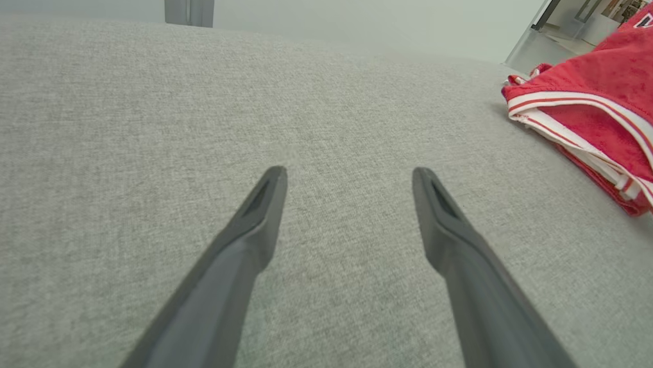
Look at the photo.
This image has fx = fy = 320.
<question>Need depth of the surface at [249, 269] from the camera. Roughly is fine.</question>
<answer>about 8 centimeters</answer>
<question>Need depth of the surface at [0, 40] from the camera. Roughly is fine.</question>
<answer>about 17 centimeters</answer>
<question>Need depth of the surface at [200, 192] from the camera. Roughly is fine.</question>
<answer>about 14 centimeters</answer>
